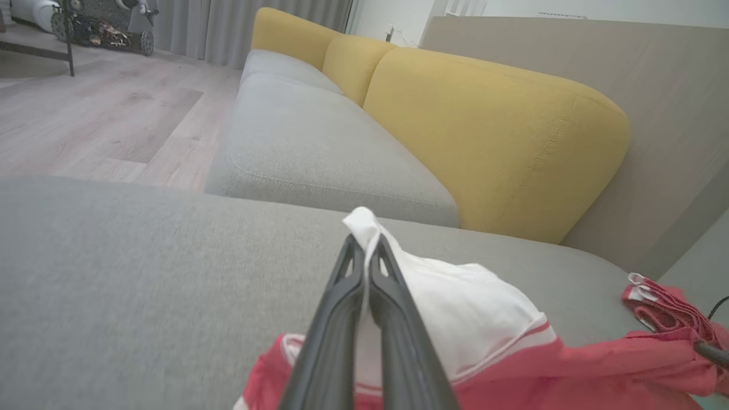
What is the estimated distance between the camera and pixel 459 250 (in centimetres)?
38.8

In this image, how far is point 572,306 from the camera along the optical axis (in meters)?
0.346

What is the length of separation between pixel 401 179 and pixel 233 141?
14.47 inches

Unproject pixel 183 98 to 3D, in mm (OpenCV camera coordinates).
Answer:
(-1132, -746, 1714)

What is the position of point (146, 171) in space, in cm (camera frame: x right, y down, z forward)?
(-76.0, -15.7, 95.0)

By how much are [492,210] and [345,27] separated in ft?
10.699

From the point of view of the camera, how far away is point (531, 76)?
0.664m

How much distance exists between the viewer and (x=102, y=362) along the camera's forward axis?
0.493ft

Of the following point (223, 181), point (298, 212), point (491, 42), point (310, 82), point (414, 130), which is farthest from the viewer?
point (310, 82)

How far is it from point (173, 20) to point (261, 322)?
146.66 inches

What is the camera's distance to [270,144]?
1.856ft

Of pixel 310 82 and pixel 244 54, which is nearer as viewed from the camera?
pixel 310 82

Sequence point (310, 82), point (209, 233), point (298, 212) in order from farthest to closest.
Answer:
1. point (310, 82)
2. point (298, 212)
3. point (209, 233)

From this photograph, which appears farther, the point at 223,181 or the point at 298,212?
the point at 223,181

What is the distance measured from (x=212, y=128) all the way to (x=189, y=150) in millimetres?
339

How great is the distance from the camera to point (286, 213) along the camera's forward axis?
34.9 cm

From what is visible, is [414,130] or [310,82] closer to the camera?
[414,130]

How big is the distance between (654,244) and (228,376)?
87.8cm

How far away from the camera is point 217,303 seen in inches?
8.05

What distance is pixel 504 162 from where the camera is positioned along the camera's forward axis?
0.649 metres

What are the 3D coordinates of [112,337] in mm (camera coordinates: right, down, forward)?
(-153, 74, 163)

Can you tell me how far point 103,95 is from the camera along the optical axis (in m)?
1.378

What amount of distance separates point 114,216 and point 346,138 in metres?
0.551
